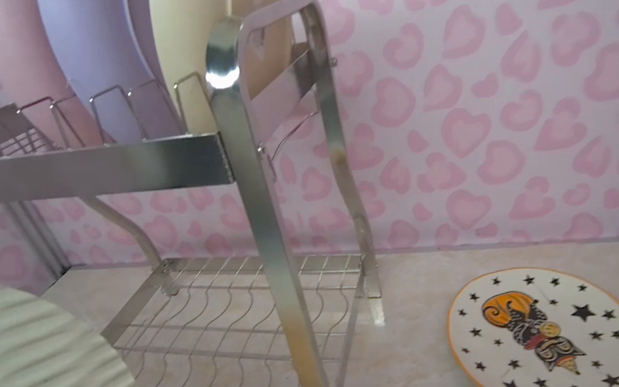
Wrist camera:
**Question:** Note to self: check how much farther pixel (544, 162) is from the camera than pixel (142, 89). Use centimeters. A rough figure will do. Digits only.
**Answer:** 30

**Question:** Pixel (18, 86) and pixel (602, 223): distance, in centimeters? A rough figure will do. Digits only.
**Answer:** 75

**Question:** What's the depth of pixel (18, 86) in this frame, in centimeters? A rough figure will do. Digits only.
**Answer:** 28

**Question:** Calculate the distance from pixel (103, 24) to pixel (544, 162). Use centimeters. A rough figure will do. Digits only.
**Answer:** 59

**Question:** What distance separates pixel (228, 368) from the camera, in centimeters? A rough figure will do. Digits only.
**Answer:** 54

**Question:** Check: pixel (103, 24) nearer than 10 cm to camera?
**Answer:** No.

**Question:** Is pixel (550, 44) nearer the camera than pixel (602, 223) is?
**Answer:** Yes.

